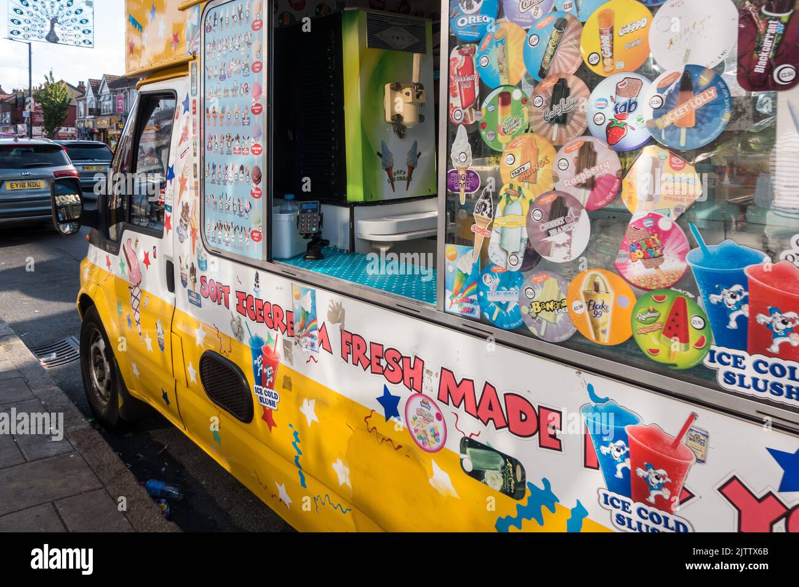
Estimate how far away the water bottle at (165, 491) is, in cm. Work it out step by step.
Endpoints: (143, 485), (182, 496)
Actual size ≈ 23.7 cm
Size in pixels = √((182 - 143)² + (496 - 485)²) = 41 px
Focal length ≈ 650 px
Distance from the camera = focal length × actual size / size in pixels = 650 × 23.7 / 41 = 375.7 cm
